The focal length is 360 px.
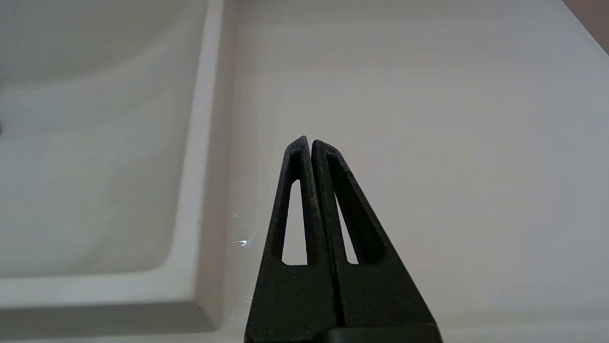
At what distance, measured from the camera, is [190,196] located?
0.212 metres

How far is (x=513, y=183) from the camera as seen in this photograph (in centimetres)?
29.4

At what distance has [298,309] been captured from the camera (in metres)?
0.071

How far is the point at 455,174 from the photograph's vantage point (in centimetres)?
29.7

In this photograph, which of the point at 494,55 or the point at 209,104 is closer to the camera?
the point at 209,104

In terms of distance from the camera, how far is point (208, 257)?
0.692ft

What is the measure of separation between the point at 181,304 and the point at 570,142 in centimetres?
33.4

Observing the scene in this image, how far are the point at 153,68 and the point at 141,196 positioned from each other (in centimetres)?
15.5

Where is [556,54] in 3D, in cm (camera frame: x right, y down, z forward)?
(25.6, -12.0, 37.5)

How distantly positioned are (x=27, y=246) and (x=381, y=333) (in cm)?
34.5

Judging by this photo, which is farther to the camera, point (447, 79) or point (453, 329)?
point (447, 79)

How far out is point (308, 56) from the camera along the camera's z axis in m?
0.364

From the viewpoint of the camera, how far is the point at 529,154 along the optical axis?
0.310 metres

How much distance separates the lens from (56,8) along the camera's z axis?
359 millimetres

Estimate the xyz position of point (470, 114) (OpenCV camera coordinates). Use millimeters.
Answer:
(149, -52, 330)

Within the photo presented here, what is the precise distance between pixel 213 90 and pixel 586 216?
29.5cm

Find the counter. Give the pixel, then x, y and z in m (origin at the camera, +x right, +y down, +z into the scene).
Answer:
(430, 132), at (0.109, -0.034, 0.318)

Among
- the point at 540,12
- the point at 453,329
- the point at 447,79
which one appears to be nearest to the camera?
the point at 453,329
